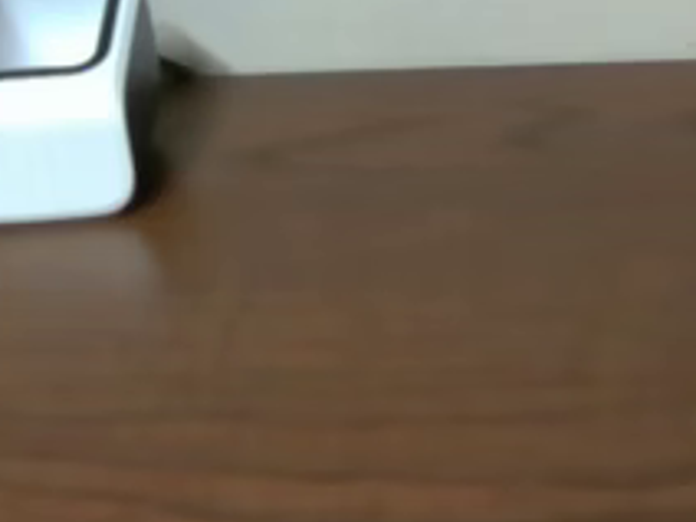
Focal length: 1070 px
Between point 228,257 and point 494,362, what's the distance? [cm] roughly 13.7 cm
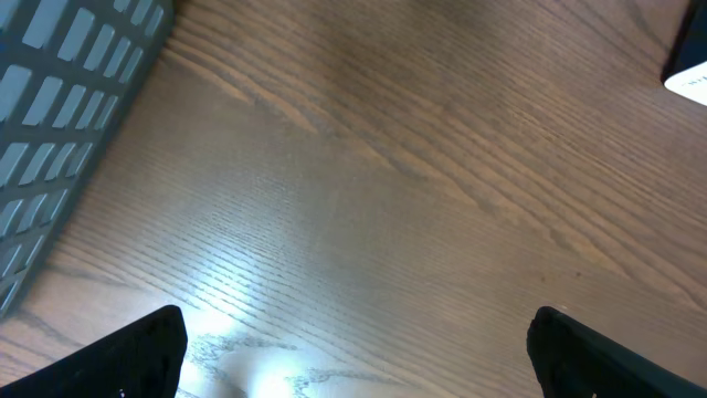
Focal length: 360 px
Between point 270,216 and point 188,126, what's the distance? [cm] roughly 10.1 cm
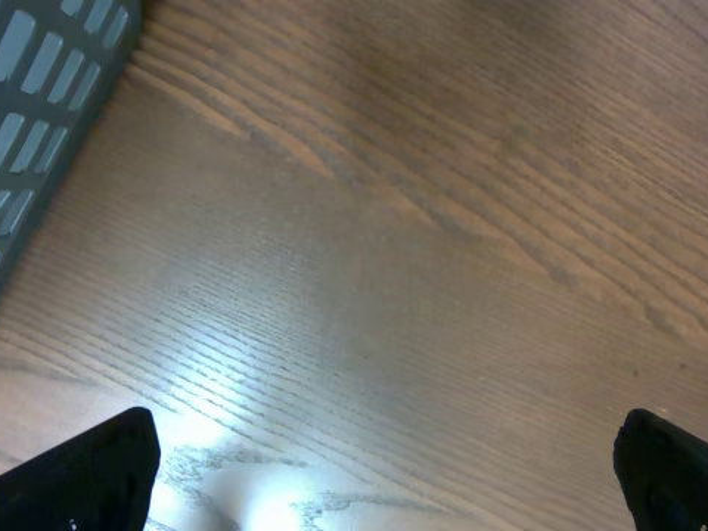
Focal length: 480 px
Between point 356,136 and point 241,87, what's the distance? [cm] roughly 7.8 cm
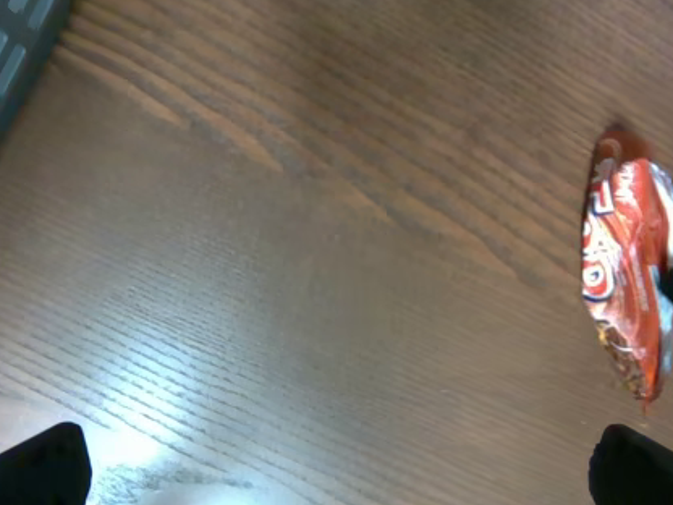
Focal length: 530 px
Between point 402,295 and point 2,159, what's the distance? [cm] roughly 24.3 cm
